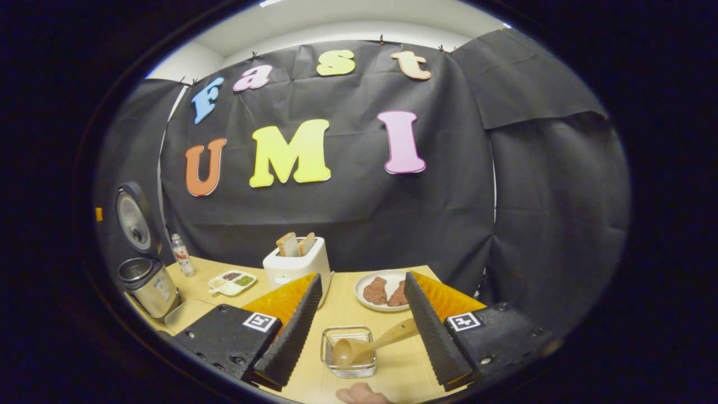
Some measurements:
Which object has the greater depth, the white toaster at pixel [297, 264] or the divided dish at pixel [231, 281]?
Looks like the divided dish.
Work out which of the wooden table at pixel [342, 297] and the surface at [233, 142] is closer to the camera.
That's the wooden table at pixel [342, 297].
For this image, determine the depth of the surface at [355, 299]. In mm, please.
Approximately 419 mm.
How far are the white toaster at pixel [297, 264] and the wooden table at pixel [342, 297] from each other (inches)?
Approximately 7.3 in.
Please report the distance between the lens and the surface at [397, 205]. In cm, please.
I'd say 67.6 cm.
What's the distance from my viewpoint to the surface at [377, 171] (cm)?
Close to 64.9 cm.
